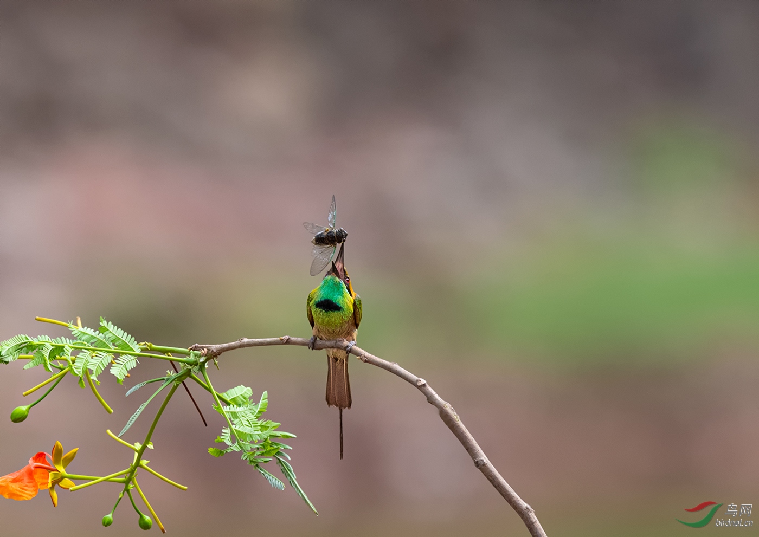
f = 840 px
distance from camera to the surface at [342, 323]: 89.0 centimeters
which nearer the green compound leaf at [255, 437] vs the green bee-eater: The green compound leaf
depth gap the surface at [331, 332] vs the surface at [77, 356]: 17.9 centimeters
